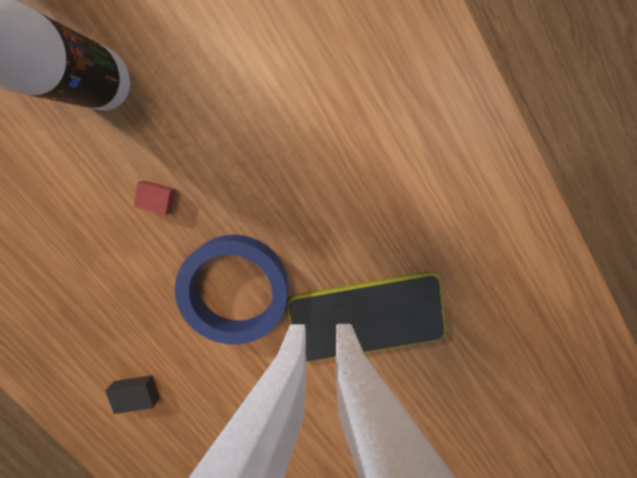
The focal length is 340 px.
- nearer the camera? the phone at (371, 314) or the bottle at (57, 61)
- The bottle is nearer.
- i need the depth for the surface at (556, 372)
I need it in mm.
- The surface at (556, 372) sits about 357 millimetres away.
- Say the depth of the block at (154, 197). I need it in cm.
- Maybe 29.5 centimetres.
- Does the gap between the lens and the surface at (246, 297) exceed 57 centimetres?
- No
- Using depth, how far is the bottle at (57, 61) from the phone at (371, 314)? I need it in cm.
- It comes to 30.6 centimetres.
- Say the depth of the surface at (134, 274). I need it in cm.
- Somewhere near 32.7 centimetres.
